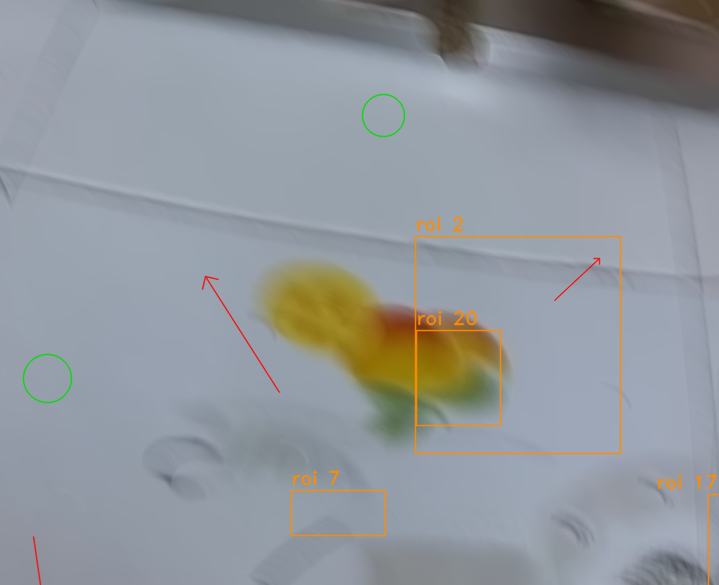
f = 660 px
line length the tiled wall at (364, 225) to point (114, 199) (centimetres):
11
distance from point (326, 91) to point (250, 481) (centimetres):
18
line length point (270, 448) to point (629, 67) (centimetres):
26
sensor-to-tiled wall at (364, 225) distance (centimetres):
29
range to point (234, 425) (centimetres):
25
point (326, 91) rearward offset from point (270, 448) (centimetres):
6
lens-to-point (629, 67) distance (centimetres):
31
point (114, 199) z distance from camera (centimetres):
28
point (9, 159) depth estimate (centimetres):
28
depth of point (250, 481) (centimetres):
24
